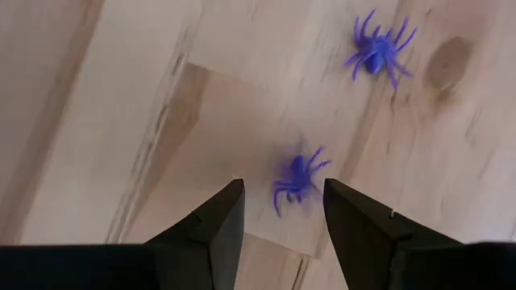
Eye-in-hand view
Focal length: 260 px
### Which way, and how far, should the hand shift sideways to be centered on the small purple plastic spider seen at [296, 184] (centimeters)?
right by 0.4

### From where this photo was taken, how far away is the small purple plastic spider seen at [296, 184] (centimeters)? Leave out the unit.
11.6

